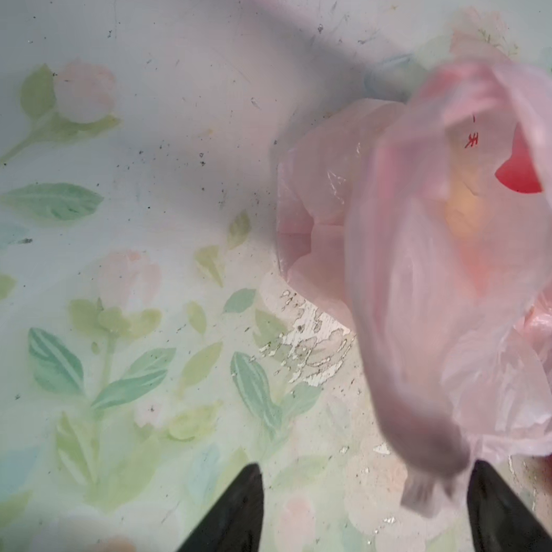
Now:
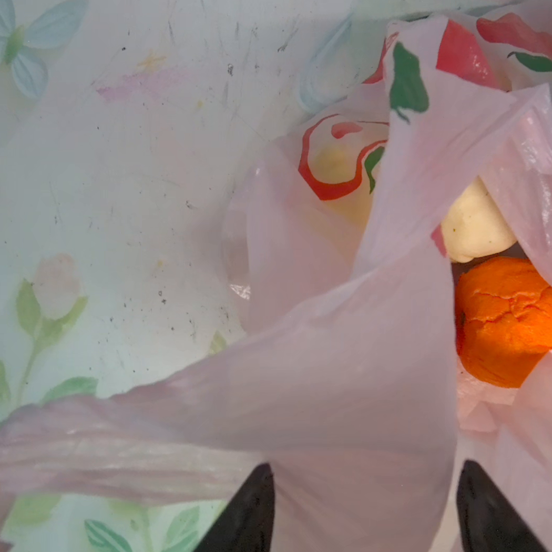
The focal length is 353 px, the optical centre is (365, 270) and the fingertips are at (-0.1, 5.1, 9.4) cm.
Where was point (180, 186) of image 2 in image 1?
[249, 82]
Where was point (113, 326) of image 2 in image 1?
[140, 158]
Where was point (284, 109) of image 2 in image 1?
[350, 82]
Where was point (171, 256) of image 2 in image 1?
[223, 131]
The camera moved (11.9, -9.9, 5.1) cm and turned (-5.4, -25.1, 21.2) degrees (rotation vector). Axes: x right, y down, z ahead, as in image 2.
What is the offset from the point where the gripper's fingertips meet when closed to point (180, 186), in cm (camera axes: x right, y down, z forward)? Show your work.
Same point in image 1: (249, 82)
Lens distortion: small
Without the rotation = (249, 82) rotated by (5.4, 25.1, -21.2) degrees = (339, 82)
Disparity in x = 339 - 180 = 159 px
Pixels from centre = 339 - 365 = -26 px
Depth = (focal length * move right - pixels from centre * move ahead) / disparity = (353 * 11.9 - (-26) * 5.1) / 159 = (4200.7 - (-132.6)) / 159 = 4333.3 / 159 = 27.3 cm
Right of the camera ~ -14.4 cm
Down from the camera ~ -6.1 cm
From the fingertips = (right, down, depth) - fingertips = (-14.4, -6.1, 27.3) - (-0.1, 5.1, 9.4) = (-14.3, -11.2, 17.9) cm
Between the fingers? no
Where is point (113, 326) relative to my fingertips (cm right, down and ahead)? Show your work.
Same point in image 1: (140, 158)
Lens distortion: small
Without the rotation = (140, 158) rotated by (5.4, 25.1, -21.2) degrees = (288, 194)
Disparity in x = 288 - 113 = 175 px
Pixels from centre = 288 - 365 = -77 px
Depth = (focal length * move right - pixels from centre * move ahead) / disparity = (353 * 11.9 - (-77) * 5.1) / 175 = (4200.7 - (-392.7)) / 175 = 4593.4 / 175 = 26.2 cm
Right of the camera ~ -18.7 cm
Down from the camera ~ 3.7 cm
From the fingertips = (right, down, depth) - fingertips = (-18.7, 3.7, 26.2) - (-0.1, 5.1, 9.4) = (-18.6, -1.4, 16.8) cm
Between the fingers? no
